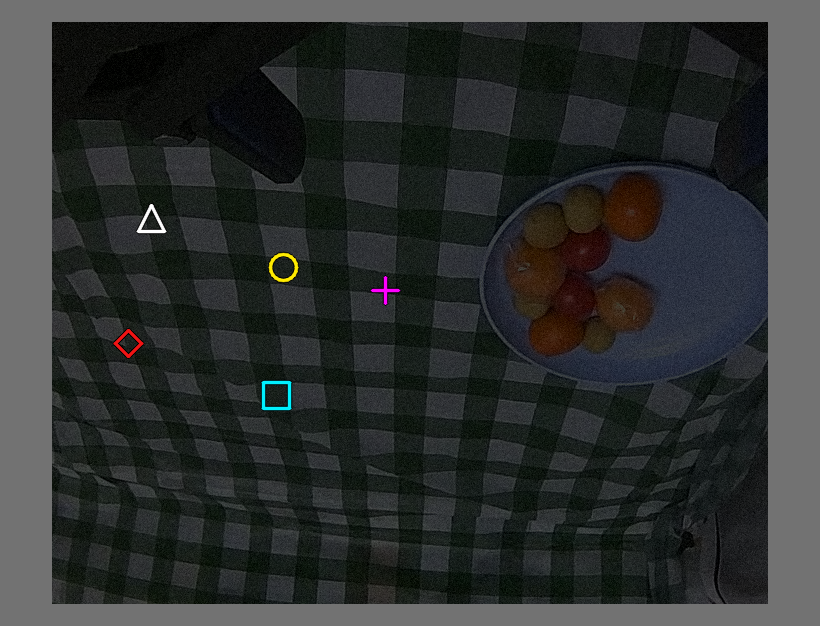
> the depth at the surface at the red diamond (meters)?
about 0.528 m
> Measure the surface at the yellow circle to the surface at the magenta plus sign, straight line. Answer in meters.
about 0.075 m
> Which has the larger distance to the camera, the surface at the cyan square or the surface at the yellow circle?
the surface at the cyan square
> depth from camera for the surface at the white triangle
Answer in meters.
about 0.421 m
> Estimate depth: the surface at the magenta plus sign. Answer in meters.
about 0.453 m
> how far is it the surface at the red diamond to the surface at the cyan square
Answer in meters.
about 0.144 m
